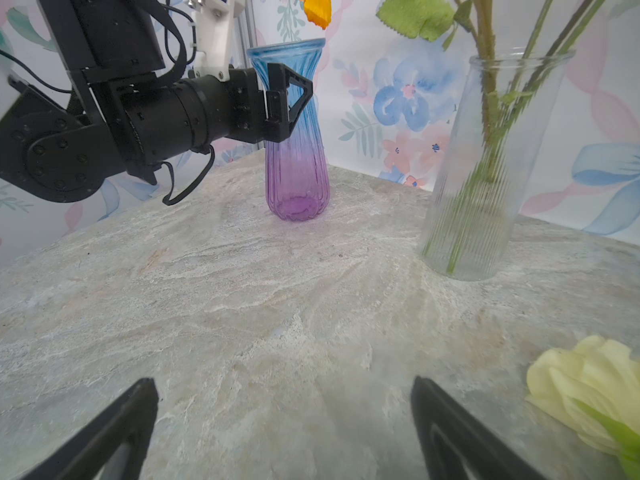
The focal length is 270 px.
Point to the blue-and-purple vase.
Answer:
[297, 166]

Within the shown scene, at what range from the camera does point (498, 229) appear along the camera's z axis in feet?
1.01

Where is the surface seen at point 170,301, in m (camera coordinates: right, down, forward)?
(-0.183, 0.070, 0.306)

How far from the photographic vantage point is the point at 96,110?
6.97 inches

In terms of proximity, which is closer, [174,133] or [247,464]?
[247,464]

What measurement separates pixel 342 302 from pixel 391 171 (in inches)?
13.30

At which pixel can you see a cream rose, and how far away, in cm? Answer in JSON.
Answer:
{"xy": [602, 390], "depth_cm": 19.8}

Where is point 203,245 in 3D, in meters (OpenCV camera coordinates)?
(-0.181, 0.008, 0.391)

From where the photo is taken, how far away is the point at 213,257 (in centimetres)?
36.8

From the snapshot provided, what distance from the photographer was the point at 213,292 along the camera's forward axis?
318 mm

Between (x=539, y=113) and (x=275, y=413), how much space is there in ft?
1.05

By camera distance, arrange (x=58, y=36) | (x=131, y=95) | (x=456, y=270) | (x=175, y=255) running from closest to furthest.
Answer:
(x=58, y=36)
(x=131, y=95)
(x=456, y=270)
(x=175, y=255)

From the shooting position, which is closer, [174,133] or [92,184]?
[92,184]

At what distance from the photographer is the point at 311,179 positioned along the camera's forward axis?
40.9cm

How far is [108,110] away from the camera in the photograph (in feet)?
0.63

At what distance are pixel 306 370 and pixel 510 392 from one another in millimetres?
163

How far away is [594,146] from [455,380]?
34.1cm

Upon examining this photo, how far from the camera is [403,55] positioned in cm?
45.9

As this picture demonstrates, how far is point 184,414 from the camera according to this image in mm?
212
